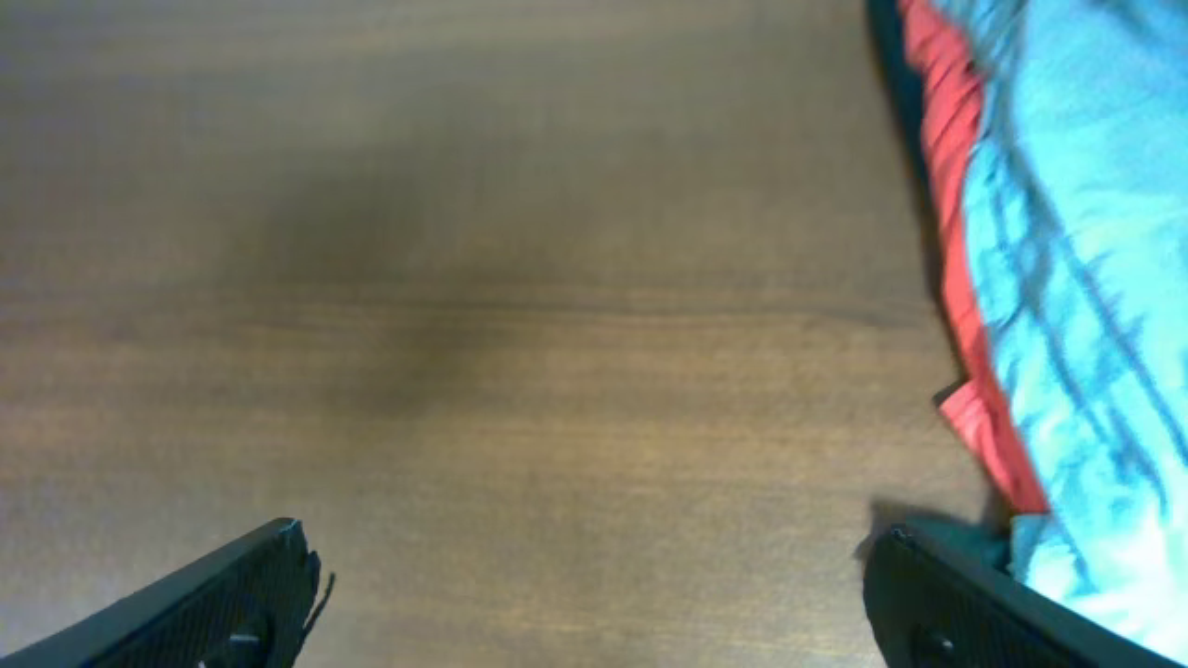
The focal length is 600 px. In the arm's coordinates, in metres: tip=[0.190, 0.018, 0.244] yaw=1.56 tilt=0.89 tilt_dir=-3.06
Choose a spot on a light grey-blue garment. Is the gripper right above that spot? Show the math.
Light grey-blue garment: pixel (1073, 197)
Spot straight below the gripper: (641, 606)
Error right in the picture ≈ 0.249 m
Error up in the picture ≈ 0.206 m
Picture right, in the arm's axes = (cos(yaw), sin(yaw)) = (cos(1.56), sin(1.56)) = (0.011, 1.000)
Picture up, in the arm's axes = (-sin(yaw), cos(yaw)) = (-1.000, 0.011)
Move = error right × picture right + error up × picture up = 0.249 × (0.011, 1.000) + 0.206 × (-1.000, 0.011) = (-0.203, 0.251) m
New position = tip + move = (0.190, 0.018) + (-0.203, 0.251) = (-0.013, 0.269) m
Distance to move = √((-0.203)² + 0.251²) = 0.323 m
Lined up (within 0.02 m)? 0.323 ≥ 0.02, so no
